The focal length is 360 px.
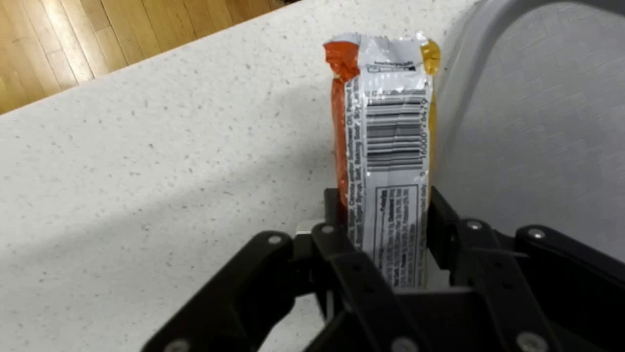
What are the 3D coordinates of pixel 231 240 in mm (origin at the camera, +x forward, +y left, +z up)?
(231, 55, -45)

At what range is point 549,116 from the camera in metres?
0.20

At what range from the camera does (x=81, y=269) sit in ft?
0.81

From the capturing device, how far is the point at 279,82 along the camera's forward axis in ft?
0.67

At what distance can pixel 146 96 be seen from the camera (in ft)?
0.70

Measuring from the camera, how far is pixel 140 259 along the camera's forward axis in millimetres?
240

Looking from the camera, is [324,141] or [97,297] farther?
[97,297]

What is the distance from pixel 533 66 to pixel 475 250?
0.440 ft

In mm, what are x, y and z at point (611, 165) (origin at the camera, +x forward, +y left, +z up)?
(198, -164, 4)

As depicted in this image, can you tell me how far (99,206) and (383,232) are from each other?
19.0cm

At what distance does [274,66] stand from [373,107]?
8.8 cm

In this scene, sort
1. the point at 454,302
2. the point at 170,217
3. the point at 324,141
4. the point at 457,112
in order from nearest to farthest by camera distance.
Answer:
the point at 454,302
the point at 457,112
the point at 324,141
the point at 170,217

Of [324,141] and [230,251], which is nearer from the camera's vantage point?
[324,141]

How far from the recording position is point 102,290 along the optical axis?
0.25 m

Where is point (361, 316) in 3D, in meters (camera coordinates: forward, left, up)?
(0.077, -0.010, -0.031)

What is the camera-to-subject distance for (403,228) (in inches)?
5.81

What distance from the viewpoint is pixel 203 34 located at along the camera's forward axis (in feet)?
3.43

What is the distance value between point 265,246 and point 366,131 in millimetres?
58

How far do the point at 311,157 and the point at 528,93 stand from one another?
0.12 meters

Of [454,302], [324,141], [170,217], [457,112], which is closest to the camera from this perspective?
[454,302]

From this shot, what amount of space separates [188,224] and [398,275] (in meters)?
0.14

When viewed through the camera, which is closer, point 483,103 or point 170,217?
point 483,103

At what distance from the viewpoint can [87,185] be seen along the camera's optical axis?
0.23 metres
